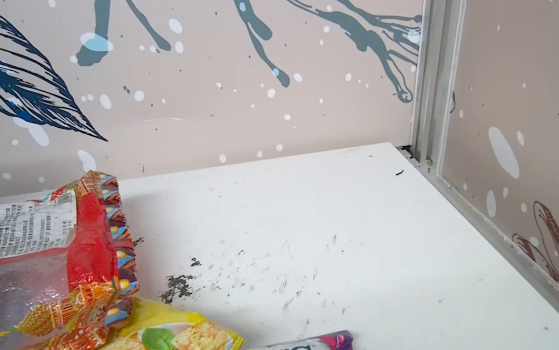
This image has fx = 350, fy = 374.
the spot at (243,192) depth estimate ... 426 mm.
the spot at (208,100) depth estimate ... 482 mm.
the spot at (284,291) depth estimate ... 282 mm.
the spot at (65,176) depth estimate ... 493 mm.
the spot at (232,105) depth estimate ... 487 mm.
